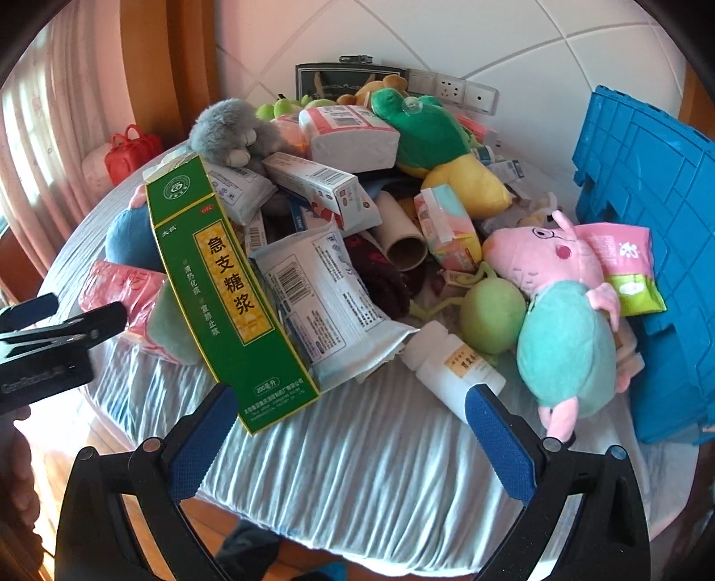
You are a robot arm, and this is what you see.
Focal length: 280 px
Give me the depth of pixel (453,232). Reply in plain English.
Pixel (453,232) sits about 9.4 inches away.
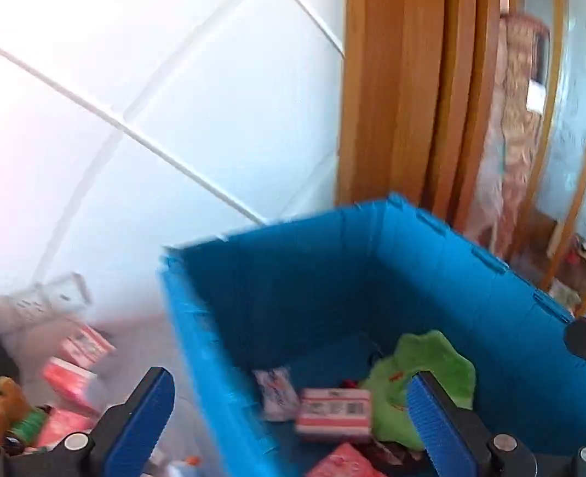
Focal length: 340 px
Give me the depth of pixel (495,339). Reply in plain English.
Pixel (495,339) sits about 15.9 inches away.
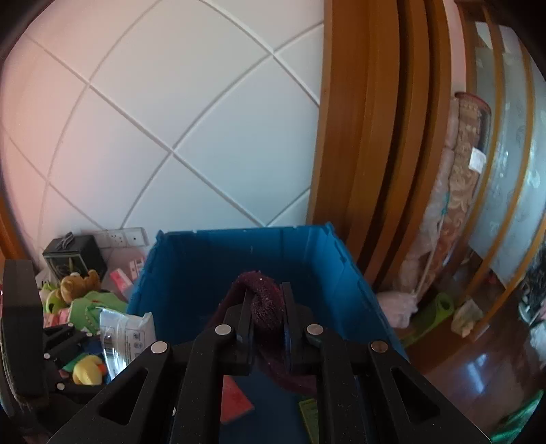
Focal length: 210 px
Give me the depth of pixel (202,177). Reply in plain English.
Pixel (202,177) sits about 23.8 inches away.
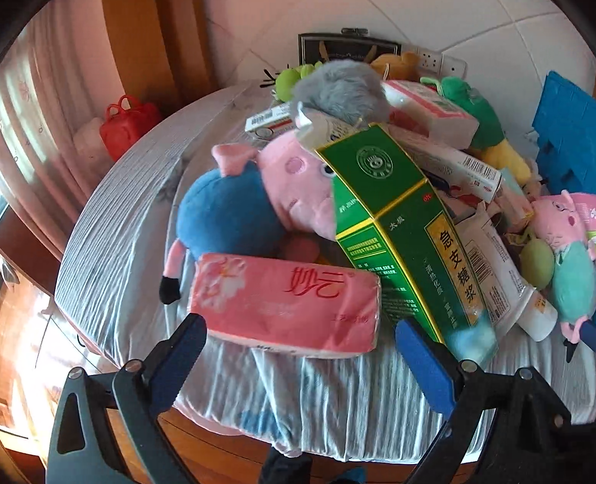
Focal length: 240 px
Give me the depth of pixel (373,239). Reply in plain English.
Pixel (373,239) sits about 4.9 inches away.
